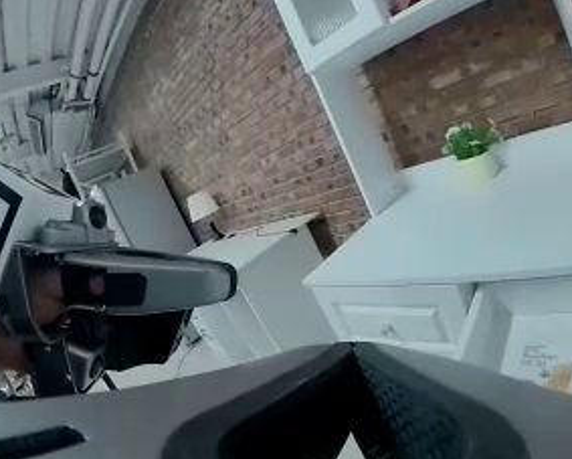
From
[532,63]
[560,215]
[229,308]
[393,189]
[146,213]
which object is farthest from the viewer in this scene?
[146,213]

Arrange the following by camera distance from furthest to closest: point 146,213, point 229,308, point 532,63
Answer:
point 146,213 → point 229,308 → point 532,63

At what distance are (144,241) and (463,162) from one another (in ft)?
8.129

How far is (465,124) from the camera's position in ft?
2.636

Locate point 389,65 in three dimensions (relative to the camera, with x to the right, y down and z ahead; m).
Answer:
(0.363, -0.608, 0.979)

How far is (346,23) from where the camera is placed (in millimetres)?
723

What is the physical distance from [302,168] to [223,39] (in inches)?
33.66

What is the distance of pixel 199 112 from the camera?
1975mm

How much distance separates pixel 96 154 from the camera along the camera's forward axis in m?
3.015

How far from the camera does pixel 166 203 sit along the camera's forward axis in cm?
273.4

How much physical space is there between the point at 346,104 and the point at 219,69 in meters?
1.053

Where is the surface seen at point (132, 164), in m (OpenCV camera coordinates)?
(-1.641, -0.648, 3.132)

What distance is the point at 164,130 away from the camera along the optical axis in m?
2.430

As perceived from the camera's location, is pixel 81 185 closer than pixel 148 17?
No

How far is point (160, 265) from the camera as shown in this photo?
18.3 cm

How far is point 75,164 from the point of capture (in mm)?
2759

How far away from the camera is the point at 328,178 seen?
4.818 ft

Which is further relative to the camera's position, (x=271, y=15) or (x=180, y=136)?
(x=180, y=136)

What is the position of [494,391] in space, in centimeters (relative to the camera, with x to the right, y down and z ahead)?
(5.0, 4.3, 6.1)

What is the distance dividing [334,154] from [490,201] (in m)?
0.840

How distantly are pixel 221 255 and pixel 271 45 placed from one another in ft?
3.687

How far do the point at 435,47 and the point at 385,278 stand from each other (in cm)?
81.2
